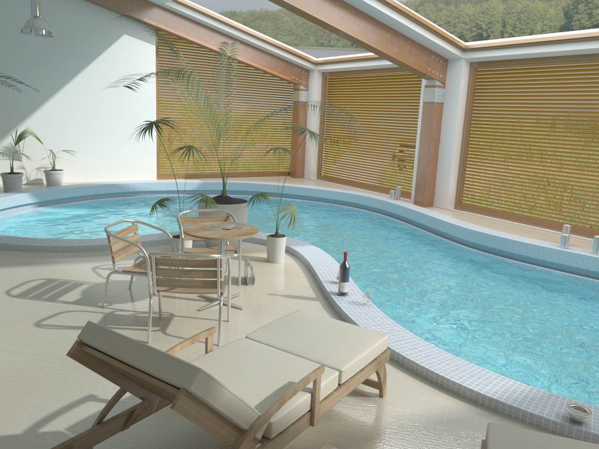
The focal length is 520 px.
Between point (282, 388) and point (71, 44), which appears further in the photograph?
point (71, 44)

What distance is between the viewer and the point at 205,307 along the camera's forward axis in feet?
15.6

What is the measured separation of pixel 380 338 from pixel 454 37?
843cm

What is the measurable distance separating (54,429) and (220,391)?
150 centimetres

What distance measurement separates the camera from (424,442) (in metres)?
2.94

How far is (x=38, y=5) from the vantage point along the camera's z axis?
8.68 metres

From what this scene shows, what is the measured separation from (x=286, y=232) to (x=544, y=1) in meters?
12.3

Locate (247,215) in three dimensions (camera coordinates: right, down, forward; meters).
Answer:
(-0.69, -0.12, 6.83)

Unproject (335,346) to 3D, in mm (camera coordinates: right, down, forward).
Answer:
(215, 730, 3103)

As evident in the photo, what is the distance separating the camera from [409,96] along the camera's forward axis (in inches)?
481

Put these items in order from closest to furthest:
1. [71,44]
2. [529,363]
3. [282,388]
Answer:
[282,388] < [529,363] < [71,44]

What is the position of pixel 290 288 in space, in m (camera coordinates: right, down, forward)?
(-0.10, 0.67, 5.46)

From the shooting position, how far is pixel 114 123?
1232 centimetres

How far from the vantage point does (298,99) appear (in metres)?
14.7

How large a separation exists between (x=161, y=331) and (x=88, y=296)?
3.71ft

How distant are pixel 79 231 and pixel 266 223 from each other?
3283 mm

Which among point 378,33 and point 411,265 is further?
point 378,33

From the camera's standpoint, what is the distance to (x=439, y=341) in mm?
4938

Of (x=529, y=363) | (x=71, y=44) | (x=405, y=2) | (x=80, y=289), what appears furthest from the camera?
(x=405, y=2)

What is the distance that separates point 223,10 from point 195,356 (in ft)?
59.6

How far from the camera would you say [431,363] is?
12.3ft

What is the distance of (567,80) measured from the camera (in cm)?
912

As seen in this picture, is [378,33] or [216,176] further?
[216,176]
